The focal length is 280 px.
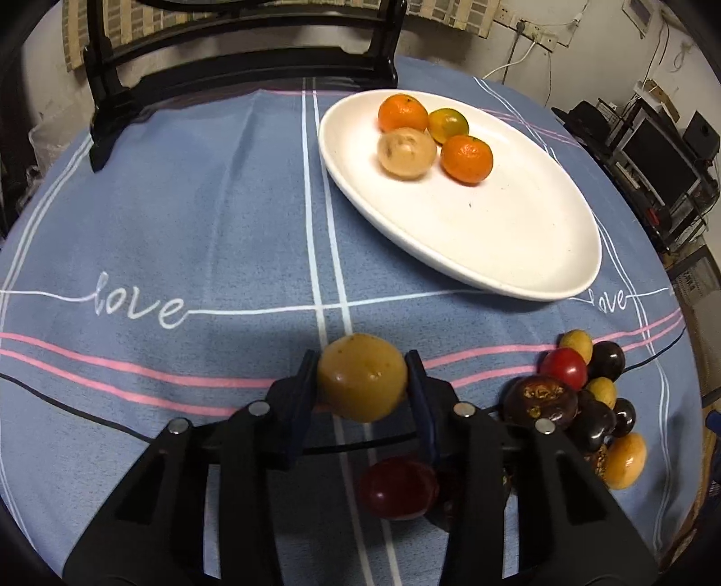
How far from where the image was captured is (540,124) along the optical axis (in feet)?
1.086

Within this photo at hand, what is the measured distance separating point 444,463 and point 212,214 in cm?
17.8

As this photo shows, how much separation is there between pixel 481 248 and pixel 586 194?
0.787 feet

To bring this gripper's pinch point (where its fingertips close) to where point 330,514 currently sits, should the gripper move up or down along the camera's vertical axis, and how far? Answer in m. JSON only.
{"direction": "down", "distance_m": 0.068}

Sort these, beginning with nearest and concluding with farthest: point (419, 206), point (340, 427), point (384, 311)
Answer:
point (340, 427) → point (384, 311) → point (419, 206)

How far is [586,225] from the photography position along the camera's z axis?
7.30 inches

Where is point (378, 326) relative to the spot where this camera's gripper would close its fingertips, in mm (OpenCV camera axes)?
(10, -14, 11)

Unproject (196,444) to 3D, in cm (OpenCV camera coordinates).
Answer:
(-5.0, 4.8, 6.3)

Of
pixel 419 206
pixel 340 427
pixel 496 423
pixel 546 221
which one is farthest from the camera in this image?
pixel 546 221

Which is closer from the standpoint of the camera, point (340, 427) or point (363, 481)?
point (363, 481)

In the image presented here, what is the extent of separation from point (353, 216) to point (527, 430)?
0.149 meters

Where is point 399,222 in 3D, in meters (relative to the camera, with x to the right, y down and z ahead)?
(0.025, -0.040, 0.170)

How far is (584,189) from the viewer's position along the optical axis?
25.7 cm

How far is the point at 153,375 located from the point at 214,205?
112 millimetres

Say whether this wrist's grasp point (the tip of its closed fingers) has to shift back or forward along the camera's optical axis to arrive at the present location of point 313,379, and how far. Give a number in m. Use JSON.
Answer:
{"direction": "back", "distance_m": 0.027}

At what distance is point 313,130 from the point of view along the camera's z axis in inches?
8.78

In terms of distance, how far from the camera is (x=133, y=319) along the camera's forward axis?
11.0 cm

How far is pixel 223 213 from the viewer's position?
0.157 metres

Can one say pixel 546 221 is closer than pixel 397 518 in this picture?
No

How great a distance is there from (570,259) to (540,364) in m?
0.094

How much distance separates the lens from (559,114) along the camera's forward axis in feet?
2.539

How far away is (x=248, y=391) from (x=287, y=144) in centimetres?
18.8

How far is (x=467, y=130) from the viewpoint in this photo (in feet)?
0.713

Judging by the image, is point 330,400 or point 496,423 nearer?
point 496,423

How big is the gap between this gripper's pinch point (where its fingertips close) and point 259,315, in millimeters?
55

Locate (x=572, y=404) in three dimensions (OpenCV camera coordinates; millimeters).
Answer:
(109, 60, 101)

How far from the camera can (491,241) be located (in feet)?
0.593
